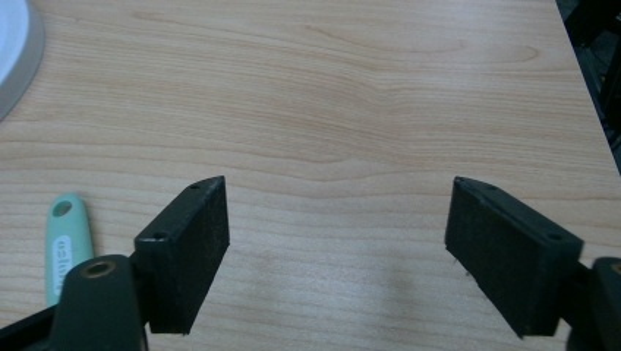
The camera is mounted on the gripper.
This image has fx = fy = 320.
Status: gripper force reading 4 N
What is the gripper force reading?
4 N
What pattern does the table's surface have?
Light wood grain
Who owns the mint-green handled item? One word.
Unknown
Find which of the spot at pixel [264, 331] and the tabletop at [352, 95] lies farther from the camera. Tell me briefly.
The tabletop at [352, 95], it's more distant.
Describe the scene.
Two black gripper fingers reach in over a light wooden tabletop that is mostly empty. A mint-green handle with a hole in its end lies at the left, and part of a rounded white object shows in the top left corner. The table's edge and a dark area beyond it are visible at the top right.
